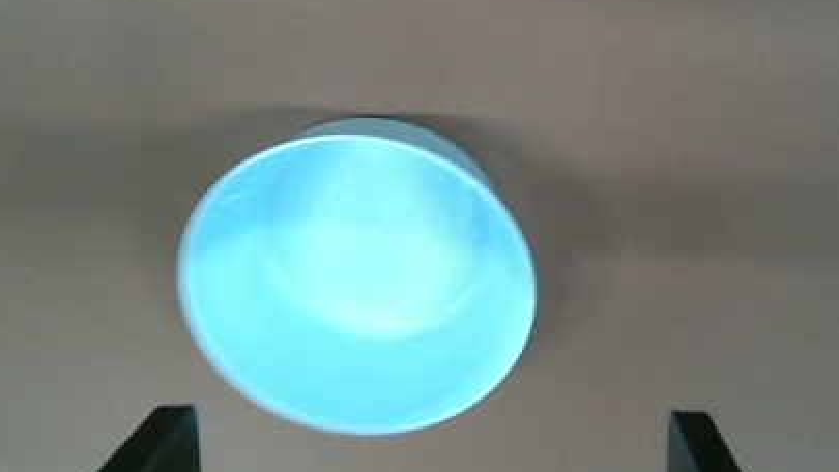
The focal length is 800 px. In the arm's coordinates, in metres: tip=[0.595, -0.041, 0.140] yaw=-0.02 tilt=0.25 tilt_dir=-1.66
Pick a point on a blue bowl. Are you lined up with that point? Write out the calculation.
Blue bowl: pixel (357, 274)
Going straight down, the gripper lands at: (467, 157)
Error right in the picture: about -0.045 m
Error up in the picture: about -0.049 m
Picture right, in the arm's axes = (cos(yaw), sin(yaw)) = (cos(-0.02), sin(-0.02)) = (1.000, -0.020)
Picture up, in the arm's axes = (-sin(yaw), cos(yaw)) = (0.020, 1.000)
Move = error right * picture right + error up * picture up = -0.045 * (1.000, -0.020) + (-0.049) * (0.020, 1.000) = (-0.046, -0.048) m
Goal = tip + move = (0.595, -0.041) + (-0.046, -0.048) = (0.549, -0.089) m
Length of the move = sqrt((-0.046)^2 + (-0.048)^2) = 0.066 m
Lined up (within 0.02 m)? 0.066 >= 0.02, so no
